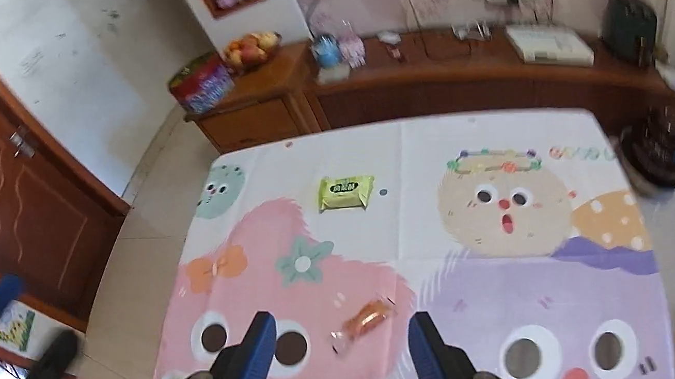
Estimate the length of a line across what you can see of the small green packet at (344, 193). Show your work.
Physical size: about 6.8 cm
Edges: (318, 195), (370, 192)
Apparent size = sqrt((370 - 318)^2 + (195 - 192)^2) = 52 px
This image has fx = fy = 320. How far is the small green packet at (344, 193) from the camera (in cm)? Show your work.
Depth = focal length * physical size / apparent size = 320 * 6.8 / 52 = 41.8 cm
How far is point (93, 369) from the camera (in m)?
1.265
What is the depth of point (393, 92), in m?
1.090
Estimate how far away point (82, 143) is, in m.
1.456
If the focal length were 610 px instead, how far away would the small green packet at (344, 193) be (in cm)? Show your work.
Depth = focal length * physical size / apparent size = 610 * 6.8 / 52 = 79.8 cm
